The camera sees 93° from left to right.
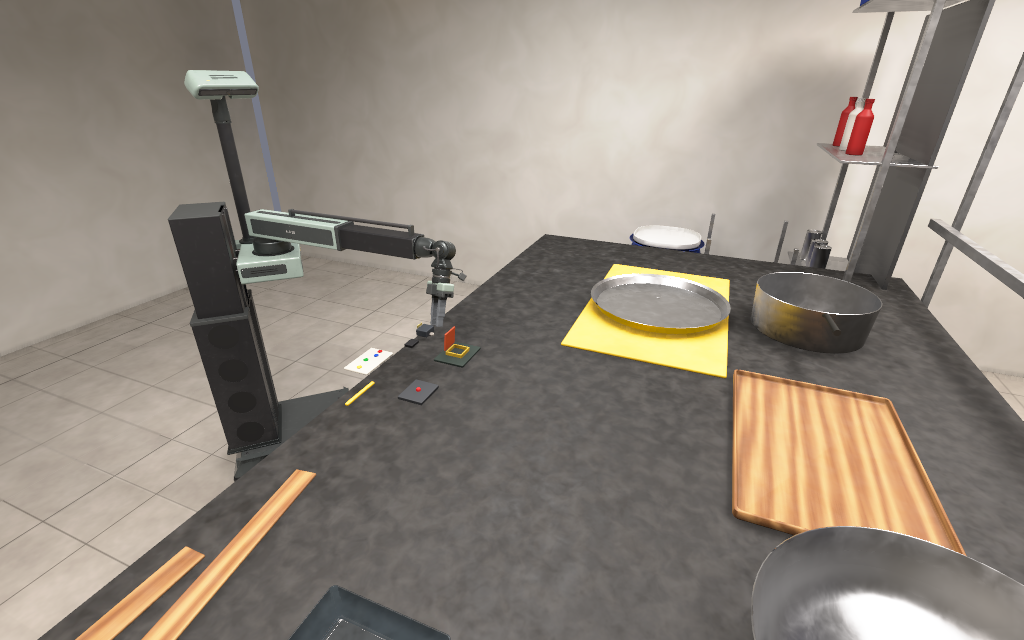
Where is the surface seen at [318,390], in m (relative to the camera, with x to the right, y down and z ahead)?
(-1.226, 0.447, 3.106)

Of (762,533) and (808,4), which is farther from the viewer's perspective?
(808,4)

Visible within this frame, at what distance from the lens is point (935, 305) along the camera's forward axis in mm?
3361

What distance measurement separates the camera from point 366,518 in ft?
3.753

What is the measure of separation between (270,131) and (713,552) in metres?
5.364

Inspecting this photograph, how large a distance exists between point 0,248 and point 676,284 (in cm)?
439.0

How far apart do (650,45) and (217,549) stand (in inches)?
145.28

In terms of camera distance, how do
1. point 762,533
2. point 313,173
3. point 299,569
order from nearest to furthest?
1. point 299,569
2. point 762,533
3. point 313,173

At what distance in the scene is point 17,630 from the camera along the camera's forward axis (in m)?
1.747

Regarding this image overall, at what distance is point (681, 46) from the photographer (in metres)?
3.313

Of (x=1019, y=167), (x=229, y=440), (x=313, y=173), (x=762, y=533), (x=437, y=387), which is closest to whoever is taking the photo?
(x=762, y=533)

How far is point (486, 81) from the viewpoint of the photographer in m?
3.903

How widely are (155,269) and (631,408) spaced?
14.823ft

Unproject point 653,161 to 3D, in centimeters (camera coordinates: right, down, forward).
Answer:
(106.1, -118.8, 367.3)

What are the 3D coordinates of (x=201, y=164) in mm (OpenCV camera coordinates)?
(-2861, -1433, 4515)

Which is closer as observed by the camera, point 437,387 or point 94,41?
point 437,387

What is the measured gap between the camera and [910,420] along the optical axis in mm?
1501

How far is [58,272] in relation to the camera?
3.652 metres

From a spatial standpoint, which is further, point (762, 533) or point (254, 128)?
point (254, 128)

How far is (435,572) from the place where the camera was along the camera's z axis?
3.350 ft

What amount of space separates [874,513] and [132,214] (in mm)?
5108

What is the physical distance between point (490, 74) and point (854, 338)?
10.514 ft

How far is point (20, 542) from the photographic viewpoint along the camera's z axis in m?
2.075
